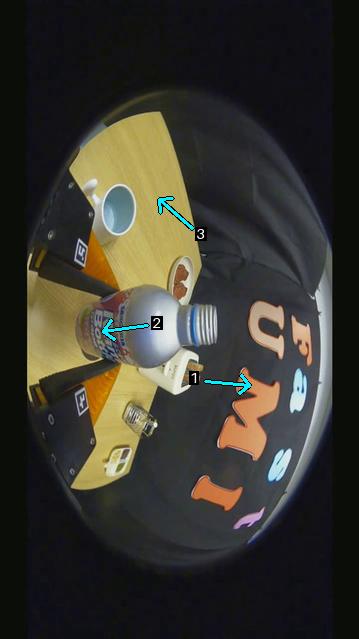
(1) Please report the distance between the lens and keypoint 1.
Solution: about 655mm
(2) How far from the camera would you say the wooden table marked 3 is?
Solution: about 357mm
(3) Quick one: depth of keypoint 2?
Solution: about 114mm
